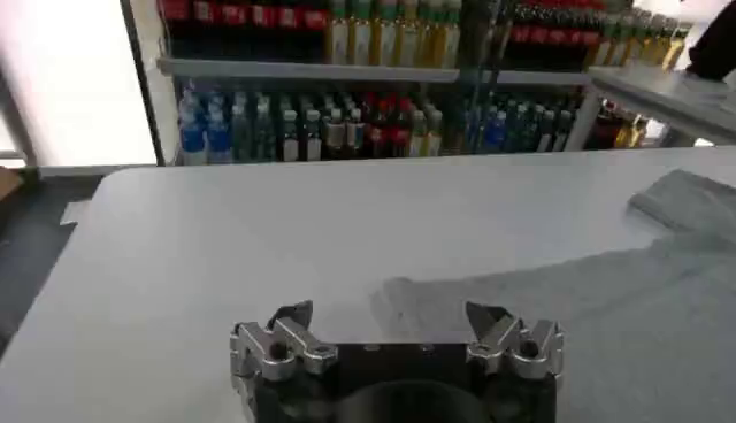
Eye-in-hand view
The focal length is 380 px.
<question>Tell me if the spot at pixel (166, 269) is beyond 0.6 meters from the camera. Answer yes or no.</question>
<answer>No.</answer>
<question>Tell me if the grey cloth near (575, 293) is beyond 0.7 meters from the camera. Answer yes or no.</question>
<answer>No.</answer>
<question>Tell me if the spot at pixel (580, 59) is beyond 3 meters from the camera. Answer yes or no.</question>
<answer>No.</answer>
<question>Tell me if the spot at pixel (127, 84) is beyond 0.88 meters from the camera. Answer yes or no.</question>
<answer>Yes.</answer>
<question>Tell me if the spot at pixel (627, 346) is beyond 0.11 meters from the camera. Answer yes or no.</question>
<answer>Yes.</answer>
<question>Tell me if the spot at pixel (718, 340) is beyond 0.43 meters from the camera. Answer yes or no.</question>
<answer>No.</answer>
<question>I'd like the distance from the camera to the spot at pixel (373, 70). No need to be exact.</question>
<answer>1.14 meters, roughly.</answer>
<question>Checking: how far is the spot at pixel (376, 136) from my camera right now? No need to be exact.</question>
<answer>Roughly 1.26 meters from the viewpoint.</answer>
